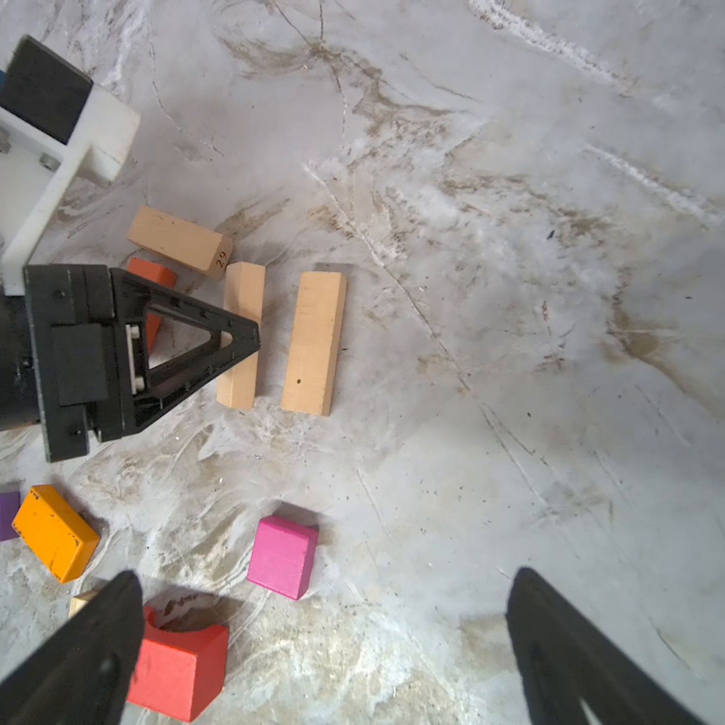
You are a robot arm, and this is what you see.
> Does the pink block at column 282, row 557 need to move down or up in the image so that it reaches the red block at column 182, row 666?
Down
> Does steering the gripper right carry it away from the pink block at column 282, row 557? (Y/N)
Y
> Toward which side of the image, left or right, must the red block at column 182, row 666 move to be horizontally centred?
Right
